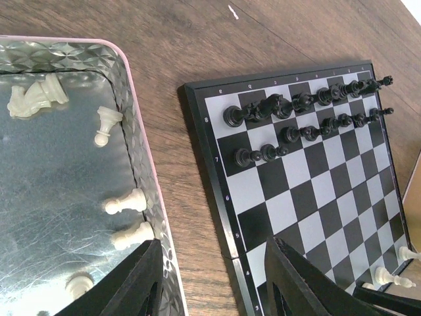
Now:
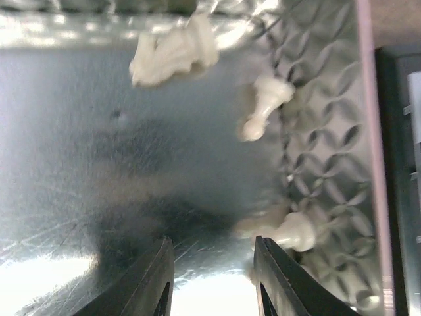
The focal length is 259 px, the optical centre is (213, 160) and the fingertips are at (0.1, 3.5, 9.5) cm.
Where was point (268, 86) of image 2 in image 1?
[105, 113]
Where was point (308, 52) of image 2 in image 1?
[123, 92]
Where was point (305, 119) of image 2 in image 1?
[129, 131]
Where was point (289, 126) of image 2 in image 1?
[126, 134]
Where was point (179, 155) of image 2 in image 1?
[51, 159]
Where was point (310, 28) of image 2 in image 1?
[120, 78]
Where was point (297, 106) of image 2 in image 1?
[126, 123]
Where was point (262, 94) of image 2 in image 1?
[102, 118]
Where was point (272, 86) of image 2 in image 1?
[107, 113]
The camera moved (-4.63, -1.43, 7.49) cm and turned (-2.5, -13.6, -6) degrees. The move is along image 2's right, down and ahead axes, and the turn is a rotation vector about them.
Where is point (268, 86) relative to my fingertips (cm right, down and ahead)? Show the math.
In image 1: (105, 113)
Lens distortion: small
With the camera's turn undone = (105, 113) rotated by (2.5, 13.6, 6) degrees = (177, 97)
Parallax in x = 177 - 268 = -91 px
Pixels from centre = 177 - 213 = -36 px
Depth = (focal length × move right - pixels from centre × move ahead) / parallax = (259 × (-4.63) - (-36) × 7.49) / (-91) = (-1199.17 - (-269.64)) / (-91) = -929.53 / (-91) = 10.2 cm
Right of the camera = (x - centre x) × depth / focal length = (268 - 213) × 10.2 / 259 = 2.2 cm
Down from the camera = (y - centre y) × depth / focal length = (86 - 160) × 10.2 / 259 = -2.9 cm
From the fingertips = (right, down, depth) - fingertips = (2.2, -2.9, 10.2) - (0.1, 3.5, 9.5) = (2.1, -6.4, 0.7) cm
Between the fingers? no
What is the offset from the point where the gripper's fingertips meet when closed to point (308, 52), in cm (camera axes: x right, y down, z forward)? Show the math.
In image 1: (123, 92)
Lens distortion: small
With the camera's turn undone = (123, 92) rotated by (2.5, 13.6, 6) degrees = (195, 78)
Parallax in x = 195 - 308 = -113 px
Pixels from centre = 195 - 213 = -18 px
Depth = (focal length × move right - pixels from centre × move ahead) / parallax = (259 × (-4.63) - (-18) × 7.49) / (-113) = (-1199.17 - (-134.82)) / (-113) = -1064.35 / (-113) = 9.4 cm
Right of the camera = (x - centre x) × depth / focal length = (308 - 213) × 9.4 / 259 = 3.4 cm
Down from the camera = (y - centre y) × depth / focal length = (52 - 160) × 9.4 / 259 = -3.9 cm
From the fingertips = (right, down, depth) - fingertips = (3.4, -3.9, 9.4) - (0.1, 3.5, 9.5) = (3.3, -7.4, -0.1) cm
Between the fingers? no
